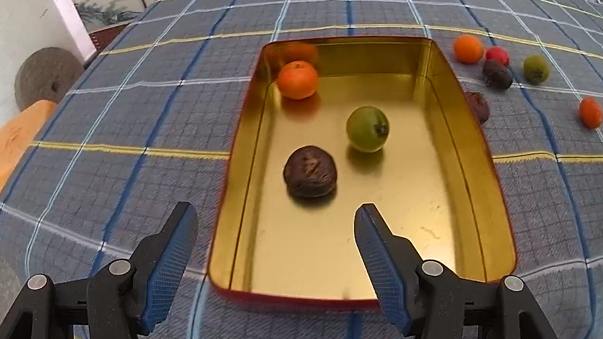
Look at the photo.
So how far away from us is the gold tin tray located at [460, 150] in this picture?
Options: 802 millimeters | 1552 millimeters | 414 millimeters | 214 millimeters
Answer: 214 millimeters
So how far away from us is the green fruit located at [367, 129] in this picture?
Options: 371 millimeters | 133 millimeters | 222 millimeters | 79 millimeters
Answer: 222 millimeters
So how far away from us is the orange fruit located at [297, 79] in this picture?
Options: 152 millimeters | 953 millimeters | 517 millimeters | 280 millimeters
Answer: 280 millimeters
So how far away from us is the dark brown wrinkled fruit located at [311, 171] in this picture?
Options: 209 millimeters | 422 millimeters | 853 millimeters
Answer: 209 millimeters
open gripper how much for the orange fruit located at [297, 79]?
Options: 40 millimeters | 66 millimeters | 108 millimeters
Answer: 40 millimeters
